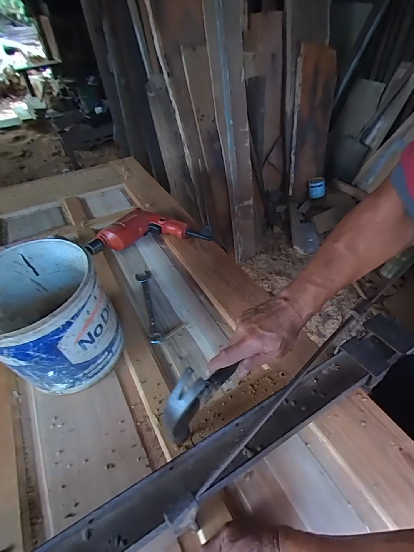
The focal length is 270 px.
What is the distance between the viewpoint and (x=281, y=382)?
1.462ft

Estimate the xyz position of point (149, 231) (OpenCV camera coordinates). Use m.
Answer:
(-0.156, -0.119, 0.728)

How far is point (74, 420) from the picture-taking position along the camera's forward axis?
0.418 meters

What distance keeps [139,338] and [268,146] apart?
1788mm

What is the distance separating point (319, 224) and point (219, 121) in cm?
92.4

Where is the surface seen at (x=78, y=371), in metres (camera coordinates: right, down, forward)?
(-0.198, 0.147, 0.414)

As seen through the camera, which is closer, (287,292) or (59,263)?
(287,292)

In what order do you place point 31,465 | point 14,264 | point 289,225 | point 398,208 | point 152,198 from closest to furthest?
point 398,208
point 31,465
point 14,264
point 152,198
point 289,225

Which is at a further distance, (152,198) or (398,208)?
(152,198)

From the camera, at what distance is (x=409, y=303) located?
46.14 inches

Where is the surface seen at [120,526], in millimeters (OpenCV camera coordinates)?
(-100, 287, 308)

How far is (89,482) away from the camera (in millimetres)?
361

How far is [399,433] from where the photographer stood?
39.0 centimetres

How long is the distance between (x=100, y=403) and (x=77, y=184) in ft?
2.696

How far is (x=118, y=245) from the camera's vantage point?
68.2cm

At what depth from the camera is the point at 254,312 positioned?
1.286 ft

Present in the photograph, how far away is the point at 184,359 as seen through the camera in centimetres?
48.4

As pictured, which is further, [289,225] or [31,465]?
[289,225]

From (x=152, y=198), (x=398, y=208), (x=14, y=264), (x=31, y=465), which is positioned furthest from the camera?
(x=152, y=198)

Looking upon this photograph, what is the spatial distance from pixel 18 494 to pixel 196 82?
4.357ft

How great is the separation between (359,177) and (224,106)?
1434mm

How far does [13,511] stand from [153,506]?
0.183 metres

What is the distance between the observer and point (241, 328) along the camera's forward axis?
37.4 centimetres
